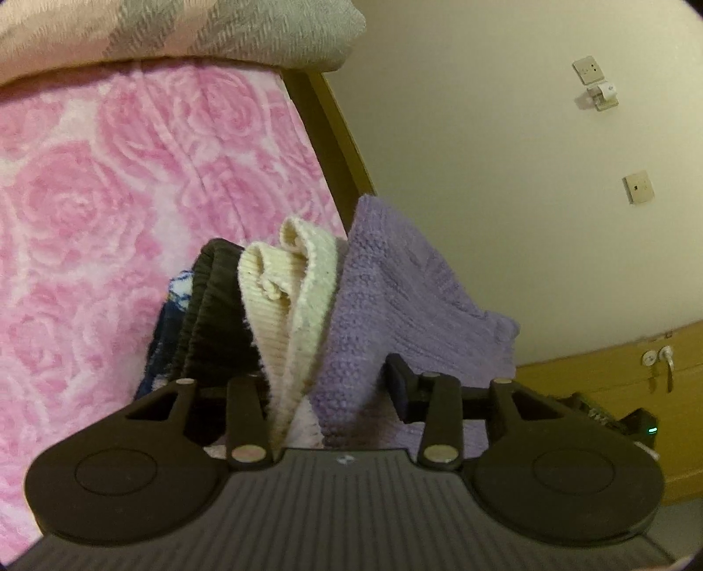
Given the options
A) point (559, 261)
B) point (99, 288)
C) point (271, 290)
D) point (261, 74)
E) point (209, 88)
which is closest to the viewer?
point (271, 290)

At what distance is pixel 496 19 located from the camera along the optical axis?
770 mm

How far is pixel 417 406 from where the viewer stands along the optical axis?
0.096 meters

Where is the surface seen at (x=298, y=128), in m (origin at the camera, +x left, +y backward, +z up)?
(0.063, -0.409, 0.204)

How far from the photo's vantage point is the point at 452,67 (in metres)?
0.954

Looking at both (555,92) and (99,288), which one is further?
(555,92)

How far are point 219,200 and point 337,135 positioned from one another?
1.162 m

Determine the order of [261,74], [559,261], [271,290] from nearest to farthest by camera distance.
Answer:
1. [271,290]
2. [261,74]
3. [559,261]

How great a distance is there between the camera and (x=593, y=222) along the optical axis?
2.682 ft

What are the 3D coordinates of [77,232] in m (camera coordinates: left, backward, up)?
(0.226, -0.206, 0.039)

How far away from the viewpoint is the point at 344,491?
50mm

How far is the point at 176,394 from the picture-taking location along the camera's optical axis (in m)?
0.082

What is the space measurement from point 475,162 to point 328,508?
3.863ft

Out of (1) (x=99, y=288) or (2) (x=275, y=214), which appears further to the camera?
(2) (x=275, y=214)

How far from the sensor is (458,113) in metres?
1.010

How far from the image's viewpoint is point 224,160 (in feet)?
1.044

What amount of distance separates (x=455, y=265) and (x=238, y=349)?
1.142 meters

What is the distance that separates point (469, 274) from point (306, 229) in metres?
1.138

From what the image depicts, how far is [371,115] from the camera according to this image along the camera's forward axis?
1224 mm

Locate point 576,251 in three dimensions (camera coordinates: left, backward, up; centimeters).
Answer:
(-76.7, -88.2, 8.9)

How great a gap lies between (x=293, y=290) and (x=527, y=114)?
1.098 meters

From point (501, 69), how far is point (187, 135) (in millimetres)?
1049

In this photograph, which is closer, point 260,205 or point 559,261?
point 260,205
